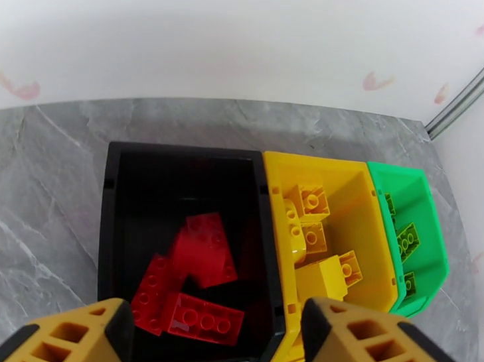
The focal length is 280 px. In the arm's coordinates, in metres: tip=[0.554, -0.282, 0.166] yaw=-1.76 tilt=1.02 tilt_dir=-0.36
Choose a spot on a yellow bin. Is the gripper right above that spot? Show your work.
Yellow bin: at (353, 186)
Going straight down, the gripper lands at: (181, 314)
Gap right in the picture ≈ 0.165 m
Gap up in the picture ≈ 0.116 m
Picture right, in the arm's axes = (cos(yaw), sin(yaw)) = (cos(-1.76), sin(-1.76)) = (-0.188, -0.982)
Picture up, in the arm's axes = (-sin(yaw), cos(yaw)) = (0.982, -0.188)
Move = gap right × picture right + gap up × picture up = 0.165 × (-0.188, -0.982) + 0.116 × (0.982, -0.188) = (0.083, -0.184) m
Target = tip + move = (0.554, -0.282) + (0.083, -0.184) = (0.637, -0.466) m
Distance to move = √(0.083² + (-0.184)²) = 0.202 m
Lined up (within 0.02 m)? 0.202 ≥ 0.02, so no
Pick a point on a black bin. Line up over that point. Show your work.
Black bin: at (111, 233)
Going straight down, the gripper lands at: (181, 314)
Gap right in the picture ≈ -0.053 m
Gap up in the picture ≈ 0.047 m
Picture right, in the arm's axes = (cos(yaw), sin(yaw)) = (cos(-1.76), sin(-1.76)) = (-0.188, -0.982)
Picture up, in the arm's axes = (-sin(yaw), cos(yaw)) = (0.982, -0.188)
Move = gap right × picture right + gap up × picture up = -0.053 × (-0.188, -0.982) + 0.047 × (0.982, -0.188) = (0.056, 0.043) m
Target = tip + move = (0.554, -0.282) + (0.056, 0.043) = (0.610, -0.239) m
Distance to move = √(0.056² + 0.043²) = 0.071 m
Already lined up (within 0.02 m)? 0.071 ≥ 0.02, so no
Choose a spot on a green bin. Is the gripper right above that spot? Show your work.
Green bin: at (426, 193)
Going straight down, the gripper lands at: (181, 314)
Gap right in the picture ≈ 0.288 m
Gap up in the picture ≈ 0.113 m
Picture right, in the arm's axes = (cos(yaw), sin(yaw)) = (cos(-1.76), sin(-1.76)) = (-0.188, -0.982)
Picture up, in the arm's axes = (-sin(yaw), cos(yaw)) = (0.982, -0.188)
Move = gap right × picture right + gap up × picture up = 0.288 × (-0.188, -0.982) + 0.113 × (0.982, -0.188) = (0.057, -0.304) m
Target = tip + move = (0.554, -0.282) + (0.057, -0.304) = (0.611, -0.586) m
Distance to move = √(0.057² + (-0.304)²) = 0.309 m
Lined up (within 0.02 m)? 0.309 ≥ 0.02, so no
